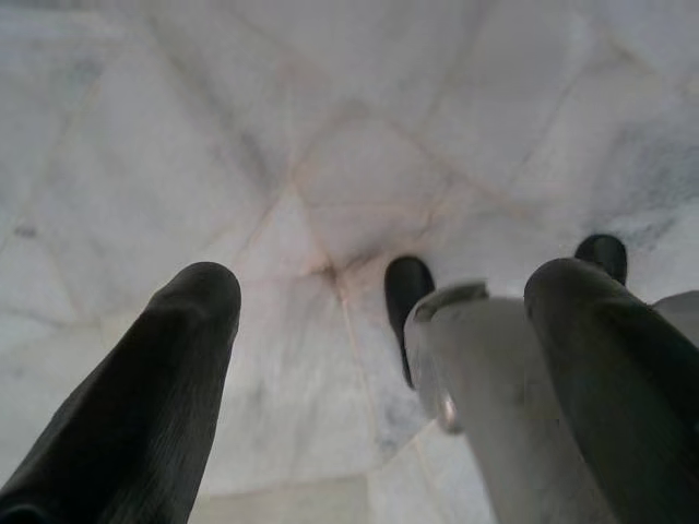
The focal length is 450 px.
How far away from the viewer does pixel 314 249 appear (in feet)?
1.994

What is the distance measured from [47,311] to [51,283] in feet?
0.144

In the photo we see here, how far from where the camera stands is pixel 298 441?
63.8 centimetres

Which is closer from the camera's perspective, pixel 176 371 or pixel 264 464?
pixel 176 371

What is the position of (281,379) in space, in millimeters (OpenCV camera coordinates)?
(-102, 169, 629)

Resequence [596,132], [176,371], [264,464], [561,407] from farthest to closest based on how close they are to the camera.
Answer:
[264,464] → [596,132] → [561,407] → [176,371]

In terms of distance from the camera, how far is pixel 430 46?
1.892 feet

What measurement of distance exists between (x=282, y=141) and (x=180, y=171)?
5.80 inches

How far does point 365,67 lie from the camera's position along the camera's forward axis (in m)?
0.582

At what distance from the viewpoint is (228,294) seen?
9.3 centimetres

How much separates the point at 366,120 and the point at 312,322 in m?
0.284

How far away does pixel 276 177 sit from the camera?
23.66 inches

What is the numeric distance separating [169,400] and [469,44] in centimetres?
62.0

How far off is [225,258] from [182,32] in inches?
12.12

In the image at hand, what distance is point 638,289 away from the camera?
598 millimetres

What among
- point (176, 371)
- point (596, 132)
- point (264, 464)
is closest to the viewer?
point (176, 371)

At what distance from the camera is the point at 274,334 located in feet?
2.041

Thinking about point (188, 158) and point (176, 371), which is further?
point (188, 158)

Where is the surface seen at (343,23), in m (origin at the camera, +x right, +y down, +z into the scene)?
(-0.013, -0.311, 0.578)

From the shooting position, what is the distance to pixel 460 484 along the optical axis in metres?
0.632

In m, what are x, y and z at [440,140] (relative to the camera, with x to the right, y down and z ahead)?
(0.116, -0.160, 0.588)

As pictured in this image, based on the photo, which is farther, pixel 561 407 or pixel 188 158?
pixel 188 158
